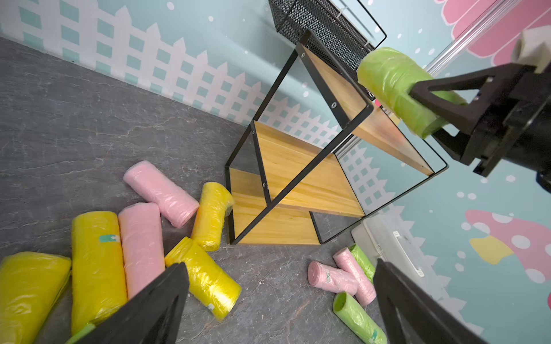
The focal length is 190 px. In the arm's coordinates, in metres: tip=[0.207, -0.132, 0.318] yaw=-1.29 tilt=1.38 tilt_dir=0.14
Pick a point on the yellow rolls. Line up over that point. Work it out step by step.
Yellow rolls: at (98, 261)
Spot straight below the gripper: below the picture
Offset right in the picture: about -0.114 m
Offset up in the picture: about 0.078 m
Picture right, in the arm's axes = (cos(yaw), sin(yaw)) = (cos(-1.29), sin(-1.29)) = (0.277, -0.961)
Picture up, in the arm's axes = (-sin(yaw), cos(yaw)) = (0.961, 0.277)
Move = offset right * picture right + offset up * picture up = -0.114 * (0.277, -0.961) + 0.078 * (0.961, 0.277) = (0.043, 0.131) m
New position = tip + move = (0.207, -0.132) + (0.043, 0.131) = (0.250, -0.001) m
Length of the move = sqrt(0.043^2 + 0.131^2) = 0.138 m
Lined up before the move (within 0.02 m)? 0.138 >= 0.02, so no
